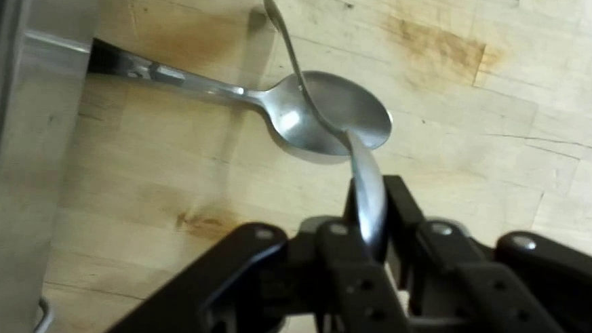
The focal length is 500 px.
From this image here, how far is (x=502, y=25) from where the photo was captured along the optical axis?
0.273m

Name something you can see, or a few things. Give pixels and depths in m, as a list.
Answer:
- dish rack (25, 168): 0.159 m
- spoon (359, 154): 0.178 m

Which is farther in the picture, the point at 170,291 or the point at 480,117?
the point at 480,117

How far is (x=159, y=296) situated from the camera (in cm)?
10.0

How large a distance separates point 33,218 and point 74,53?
61 millimetres

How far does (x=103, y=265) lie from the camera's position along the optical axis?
0.276m

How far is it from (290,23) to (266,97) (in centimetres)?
4.1

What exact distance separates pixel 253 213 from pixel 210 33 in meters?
0.101

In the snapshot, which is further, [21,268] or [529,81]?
[529,81]

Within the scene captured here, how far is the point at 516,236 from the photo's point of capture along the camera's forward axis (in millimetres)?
125

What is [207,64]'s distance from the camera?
0.259m

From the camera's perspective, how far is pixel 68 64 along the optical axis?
6.75 inches

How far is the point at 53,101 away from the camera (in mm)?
168

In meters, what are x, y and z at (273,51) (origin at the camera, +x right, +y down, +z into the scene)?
(-0.012, -0.061, 0.262)

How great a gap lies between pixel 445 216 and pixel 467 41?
10.0 centimetres

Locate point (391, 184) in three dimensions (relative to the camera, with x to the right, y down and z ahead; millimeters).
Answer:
(30, 6, 159)

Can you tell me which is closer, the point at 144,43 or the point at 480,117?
the point at 144,43

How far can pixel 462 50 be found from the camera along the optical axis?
274mm
